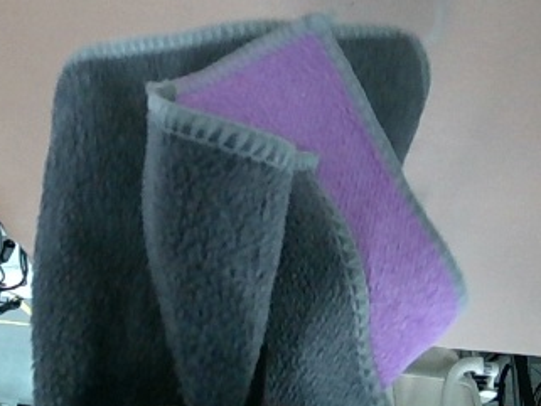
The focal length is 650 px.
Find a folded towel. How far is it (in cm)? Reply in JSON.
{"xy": [221, 235], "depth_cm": 12.8}
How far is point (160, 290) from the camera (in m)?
0.133
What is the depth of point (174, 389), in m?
0.147
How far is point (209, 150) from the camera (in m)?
0.127
